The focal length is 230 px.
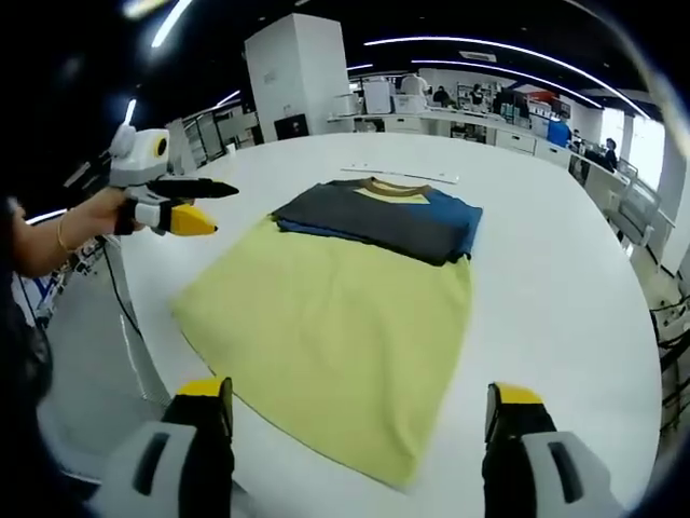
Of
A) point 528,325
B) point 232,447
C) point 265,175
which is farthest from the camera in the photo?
point 265,175

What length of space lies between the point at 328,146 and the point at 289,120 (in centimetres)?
204.7

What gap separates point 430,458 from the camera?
11.8 cm

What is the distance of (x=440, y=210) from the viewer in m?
0.323

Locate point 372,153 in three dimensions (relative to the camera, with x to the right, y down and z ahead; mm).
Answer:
(50, -378, 617)

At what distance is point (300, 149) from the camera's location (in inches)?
33.09

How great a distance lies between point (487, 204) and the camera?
346 mm

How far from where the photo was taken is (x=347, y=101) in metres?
2.006

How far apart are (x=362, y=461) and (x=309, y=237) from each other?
0.275m

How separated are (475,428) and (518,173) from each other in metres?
0.641

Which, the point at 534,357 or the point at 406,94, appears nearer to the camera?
the point at 534,357

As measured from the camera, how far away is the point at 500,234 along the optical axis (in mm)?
281

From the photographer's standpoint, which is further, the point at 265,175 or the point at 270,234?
the point at 265,175

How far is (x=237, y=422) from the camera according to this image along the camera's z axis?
14.8 cm

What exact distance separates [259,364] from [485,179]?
55.1 cm

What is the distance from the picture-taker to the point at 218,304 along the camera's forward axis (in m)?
0.244

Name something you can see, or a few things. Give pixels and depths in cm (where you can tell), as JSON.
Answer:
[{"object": "yellow template cloth", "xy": [332, 324], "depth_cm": 20.8}, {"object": "thin white strip", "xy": [401, 173], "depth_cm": 47.2}, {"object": "table", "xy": [562, 281]}]

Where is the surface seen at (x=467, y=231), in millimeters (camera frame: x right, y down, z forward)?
(150, -62, 275)
